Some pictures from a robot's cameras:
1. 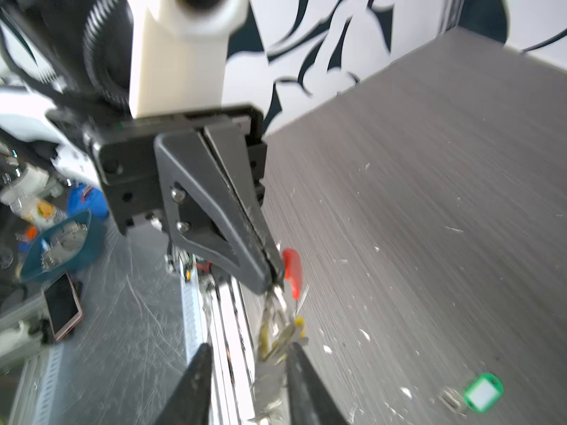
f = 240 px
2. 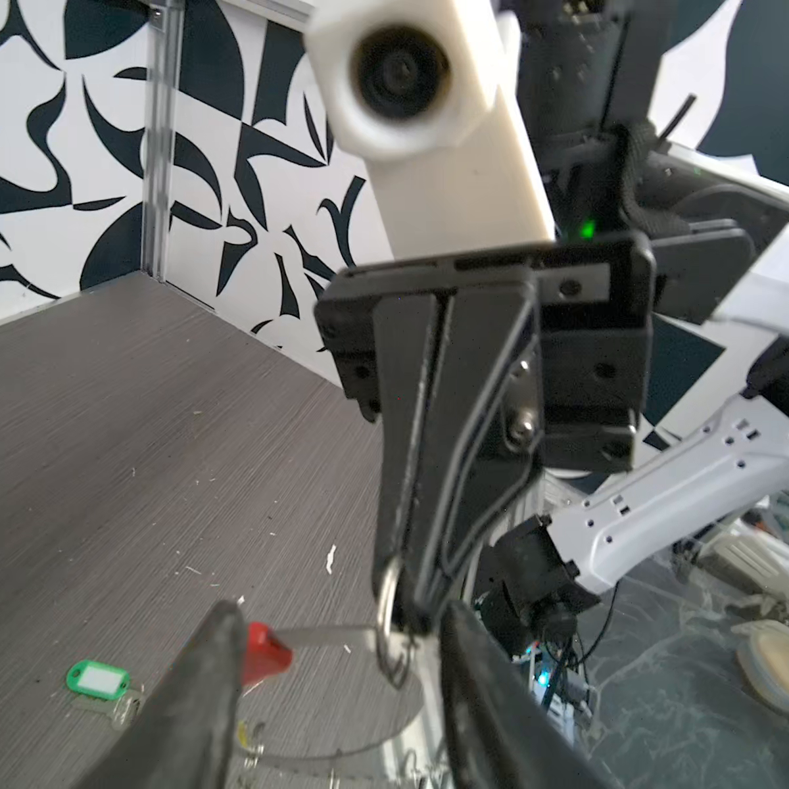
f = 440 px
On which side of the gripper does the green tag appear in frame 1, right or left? Right
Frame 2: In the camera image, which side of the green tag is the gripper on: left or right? Right
